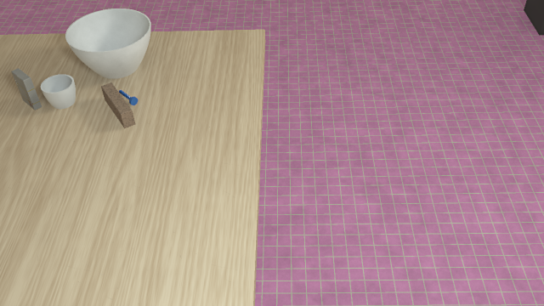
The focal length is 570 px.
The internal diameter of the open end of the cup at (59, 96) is 1.9 inches.
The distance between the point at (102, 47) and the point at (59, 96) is 6.5 inches.
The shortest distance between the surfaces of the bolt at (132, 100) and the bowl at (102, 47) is 1.5 inches.
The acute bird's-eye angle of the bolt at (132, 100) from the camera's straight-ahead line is 43 deg.
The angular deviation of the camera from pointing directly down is 47 deg.
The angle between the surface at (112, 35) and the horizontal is 63 deg.
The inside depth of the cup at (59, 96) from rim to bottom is 1.3 inches.
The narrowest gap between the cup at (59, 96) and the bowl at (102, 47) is 1.4 inches.
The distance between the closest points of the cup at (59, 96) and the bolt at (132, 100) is 2.7 inches.
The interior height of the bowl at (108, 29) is 2.7 inches.
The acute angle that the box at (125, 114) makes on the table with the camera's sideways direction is 58 deg.
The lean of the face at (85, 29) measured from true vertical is 18 deg.
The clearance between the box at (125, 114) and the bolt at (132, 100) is 0.3 inches.
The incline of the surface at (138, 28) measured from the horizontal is 68 deg.
